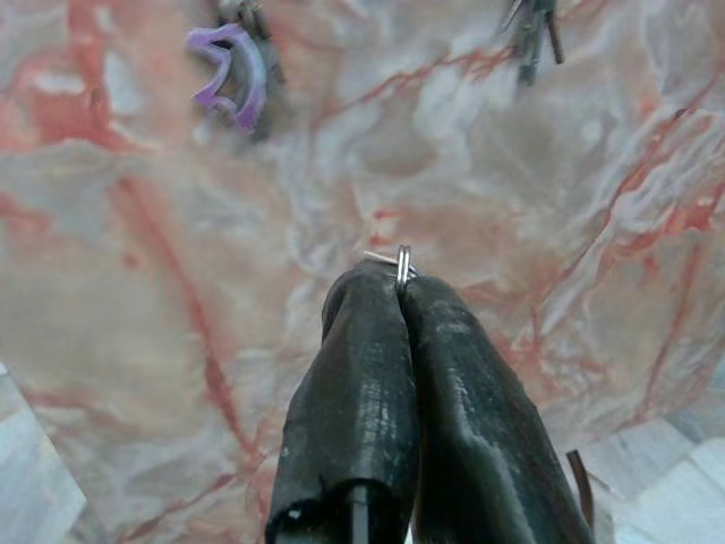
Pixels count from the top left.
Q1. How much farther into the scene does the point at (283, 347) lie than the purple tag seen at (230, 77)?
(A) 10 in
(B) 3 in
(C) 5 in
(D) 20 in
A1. (C) 5 in

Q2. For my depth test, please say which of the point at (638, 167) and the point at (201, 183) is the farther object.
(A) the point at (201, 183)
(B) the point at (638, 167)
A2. (B) the point at (638, 167)

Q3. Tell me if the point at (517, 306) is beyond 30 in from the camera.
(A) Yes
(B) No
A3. (B) No

